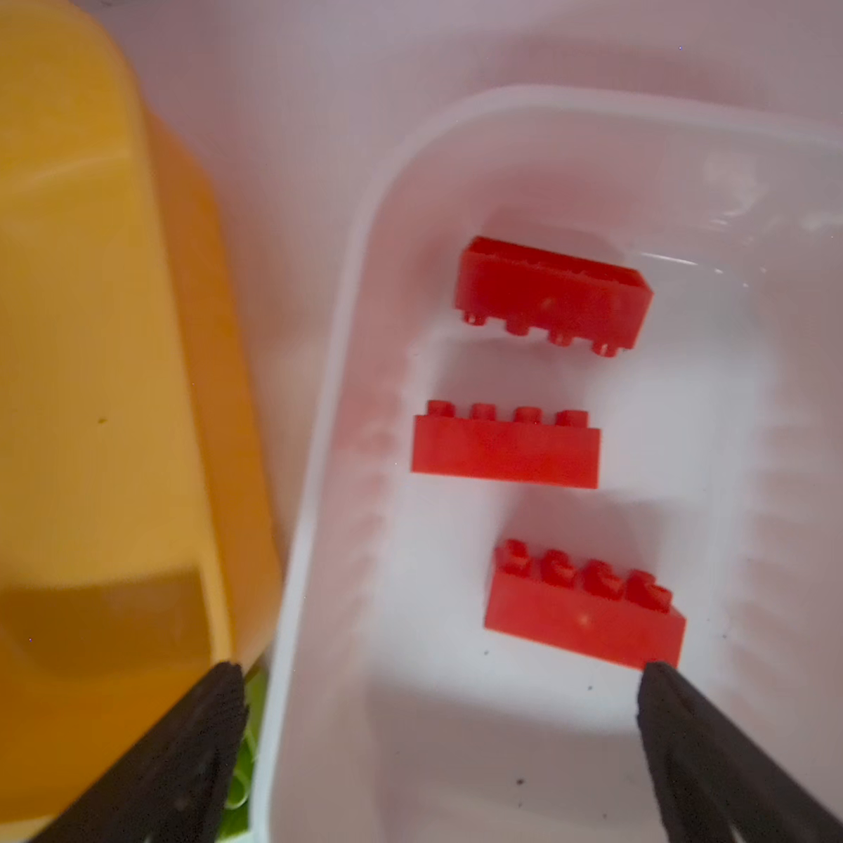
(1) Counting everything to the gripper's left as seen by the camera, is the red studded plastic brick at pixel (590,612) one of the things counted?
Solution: no
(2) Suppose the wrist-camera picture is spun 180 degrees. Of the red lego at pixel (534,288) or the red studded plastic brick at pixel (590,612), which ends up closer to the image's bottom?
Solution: the red lego
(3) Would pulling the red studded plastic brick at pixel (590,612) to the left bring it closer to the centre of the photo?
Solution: yes
